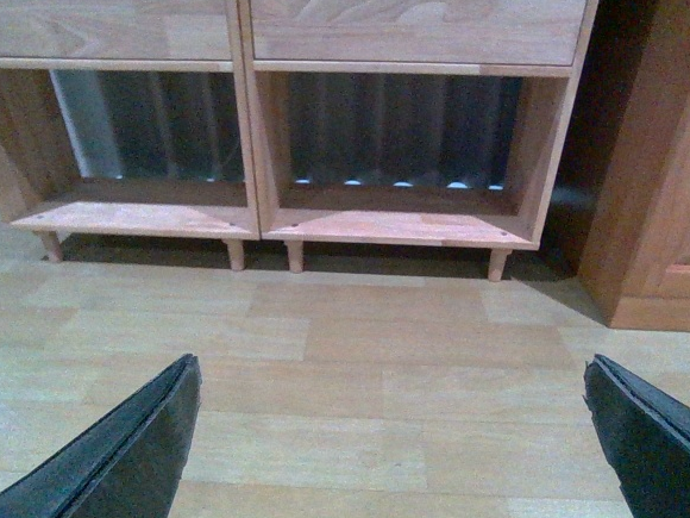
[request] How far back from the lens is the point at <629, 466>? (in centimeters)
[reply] It's roughly 8.5 centimeters from the lens.
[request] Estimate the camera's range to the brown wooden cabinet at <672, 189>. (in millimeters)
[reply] It's 788 millimeters away.
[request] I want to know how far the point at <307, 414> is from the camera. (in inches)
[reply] Close to 29.7 inches.
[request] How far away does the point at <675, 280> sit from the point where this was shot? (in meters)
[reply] 0.861 meters from the camera.
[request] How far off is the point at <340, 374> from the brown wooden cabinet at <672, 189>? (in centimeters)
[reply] About 64.8 centimeters, straight-line.
